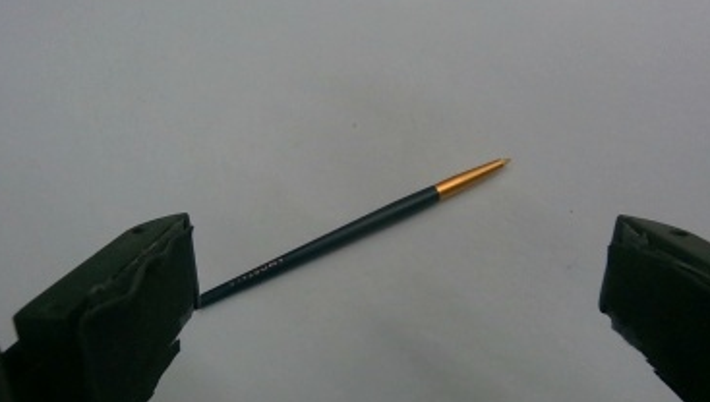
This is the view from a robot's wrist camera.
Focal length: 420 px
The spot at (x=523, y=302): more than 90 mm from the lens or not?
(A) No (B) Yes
(B) Yes
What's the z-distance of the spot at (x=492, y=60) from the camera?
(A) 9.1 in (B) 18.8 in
(A) 9.1 in
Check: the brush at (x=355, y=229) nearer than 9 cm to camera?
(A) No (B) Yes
(A) No
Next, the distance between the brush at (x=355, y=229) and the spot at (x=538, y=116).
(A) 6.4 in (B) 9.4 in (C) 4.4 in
(C) 4.4 in
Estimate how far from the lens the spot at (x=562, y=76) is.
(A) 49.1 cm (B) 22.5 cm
(B) 22.5 cm
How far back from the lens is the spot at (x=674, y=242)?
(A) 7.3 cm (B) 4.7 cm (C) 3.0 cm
(A) 7.3 cm
